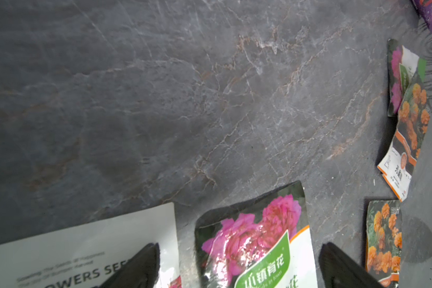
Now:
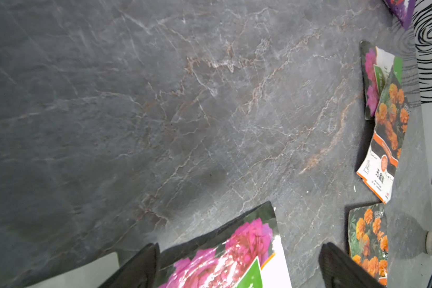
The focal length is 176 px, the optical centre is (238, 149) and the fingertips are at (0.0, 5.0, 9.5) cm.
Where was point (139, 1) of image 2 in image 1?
out of view
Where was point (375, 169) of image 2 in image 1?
[395, 165]
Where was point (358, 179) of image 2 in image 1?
[378, 173]
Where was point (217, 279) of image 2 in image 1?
[254, 243]
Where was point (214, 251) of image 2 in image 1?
[253, 217]
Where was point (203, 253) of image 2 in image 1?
[244, 217]
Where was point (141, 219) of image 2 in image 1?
[194, 178]
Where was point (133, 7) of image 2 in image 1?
out of view
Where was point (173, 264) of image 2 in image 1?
[220, 222]
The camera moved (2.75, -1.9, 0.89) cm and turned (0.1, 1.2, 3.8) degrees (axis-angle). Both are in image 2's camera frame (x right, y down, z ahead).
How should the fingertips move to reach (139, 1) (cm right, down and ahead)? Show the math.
Same point in image 1: out of view, so can't triangulate
Depth by eye ≈ 10.4 cm
Right of the camera ≈ -5.9 cm
Down from the camera ≈ -8.2 cm
From the fingertips = (right, down, depth) - fingertips = (-5.9, -8.2, 10.4) - (0.0, 5.0, 9.5) = (-5.9, -13.2, 0.9) cm
Between the fingers? no
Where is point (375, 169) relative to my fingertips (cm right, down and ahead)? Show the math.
Same point in image 1: (395, 165)
Lens distortion: small
With the camera's turn undone = (395, 165) rotated by (-0.1, -1.2, -3.8) degrees = (389, 155)
Parallax in x = 389 - 375 = 14 px
Pixels from centre = 389 - 238 = 151 px
Depth = (focal length · move right - pixels from centre · move ahead) / parallax = (176 · 2.75 - 151 · 0.89) / 14 = (484 - 134.39) / 14 = 349.61 / 14 = 25.0 cm
Right of the camera ≈ 19.6 cm
Down from the camera ≈ 2.7 cm
From the fingertips = (right, down, depth) - fingertips = (19.6, 2.7, 25.0) - (0.0, 5.0, 9.5) = (19.6, -2.3, 15.5) cm
Between the fingers? no
